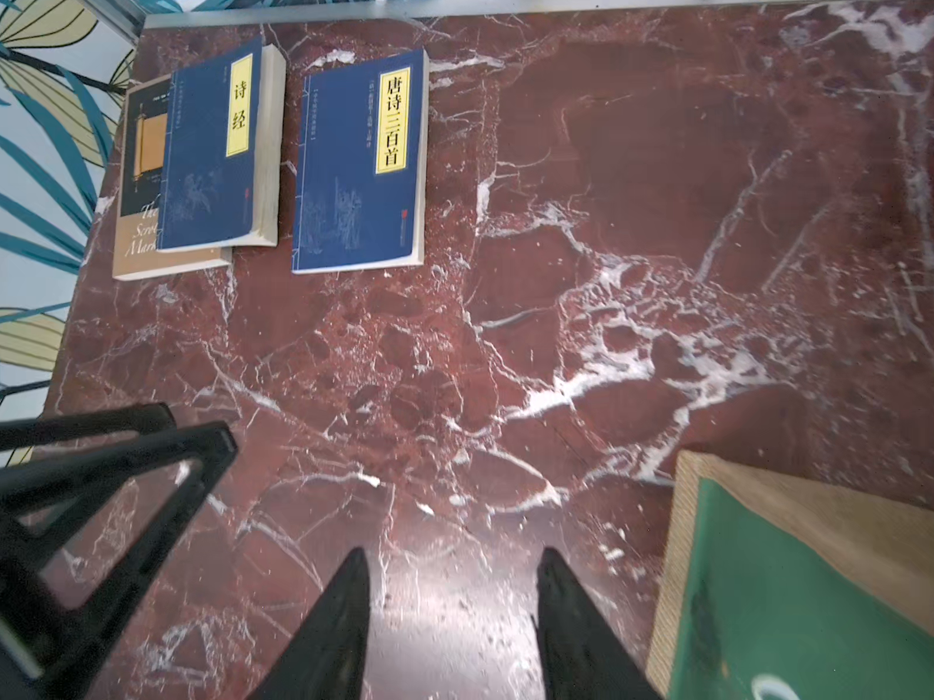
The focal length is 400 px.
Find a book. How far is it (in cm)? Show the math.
Location: (362, 138)
Edges: (357, 269), (363, 62)
Size in the image = √((363 − 357)² + (269 − 62)²) = 207 px
True size ≈ 18.9 cm
Depth = focal length × true size / size in the image = 400 × 18.9 / 207 = 36.5 cm
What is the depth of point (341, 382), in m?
0.36
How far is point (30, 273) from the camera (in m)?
0.48
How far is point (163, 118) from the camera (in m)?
0.43
